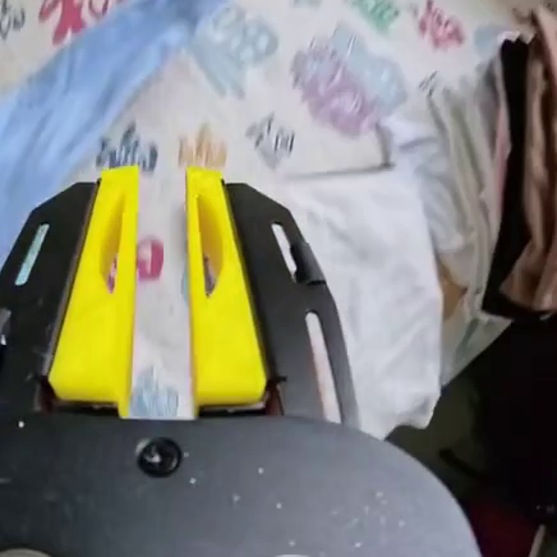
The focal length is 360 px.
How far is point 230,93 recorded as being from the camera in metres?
0.564

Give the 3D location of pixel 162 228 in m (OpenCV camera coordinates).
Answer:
(-0.183, -0.077, 0.549)

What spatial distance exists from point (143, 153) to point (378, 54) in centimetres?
50.7

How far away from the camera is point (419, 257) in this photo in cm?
62.4

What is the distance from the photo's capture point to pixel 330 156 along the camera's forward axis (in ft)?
1.979

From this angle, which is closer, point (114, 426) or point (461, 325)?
point (114, 426)

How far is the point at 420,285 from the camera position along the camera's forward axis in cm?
63.0

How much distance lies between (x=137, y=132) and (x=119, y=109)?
5.6cm

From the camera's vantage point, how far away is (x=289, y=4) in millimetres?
588

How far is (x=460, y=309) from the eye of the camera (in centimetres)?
66.3

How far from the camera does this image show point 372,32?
63.0 centimetres

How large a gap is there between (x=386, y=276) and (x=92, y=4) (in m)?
0.760

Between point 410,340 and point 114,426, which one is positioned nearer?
point 114,426

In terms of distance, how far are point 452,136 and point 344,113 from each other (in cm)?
22.9

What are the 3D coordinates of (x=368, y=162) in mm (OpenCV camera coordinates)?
(166, -193, 619)

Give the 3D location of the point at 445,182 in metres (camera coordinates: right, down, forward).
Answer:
(0.319, -0.158, 0.642)

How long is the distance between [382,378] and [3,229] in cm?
70.3

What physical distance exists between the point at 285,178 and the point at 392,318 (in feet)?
0.981

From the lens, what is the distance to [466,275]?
64.8 cm

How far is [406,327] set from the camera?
2.071 feet
